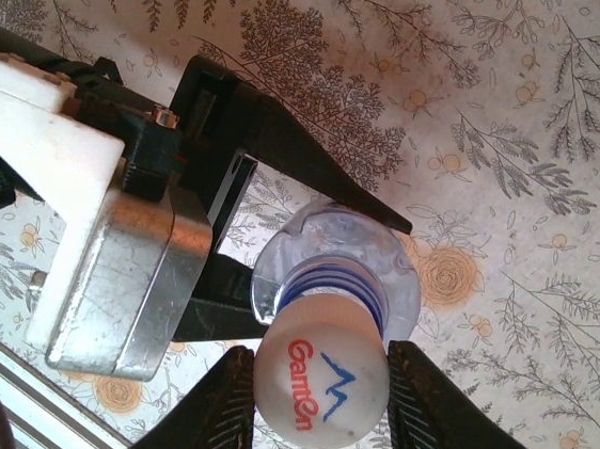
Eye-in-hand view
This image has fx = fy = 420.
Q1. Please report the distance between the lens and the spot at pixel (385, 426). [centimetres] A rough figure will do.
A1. Approximately 31 cm.

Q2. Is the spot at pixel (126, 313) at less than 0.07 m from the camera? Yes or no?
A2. No.

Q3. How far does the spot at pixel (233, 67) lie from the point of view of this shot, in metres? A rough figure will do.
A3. Approximately 0.28 m.

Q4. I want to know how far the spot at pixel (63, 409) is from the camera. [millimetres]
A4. Approximately 337 mm.

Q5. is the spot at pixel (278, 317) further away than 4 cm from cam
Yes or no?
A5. Yes.

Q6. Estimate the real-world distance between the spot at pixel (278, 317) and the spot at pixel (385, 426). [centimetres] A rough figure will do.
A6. Approximately 25 cm.

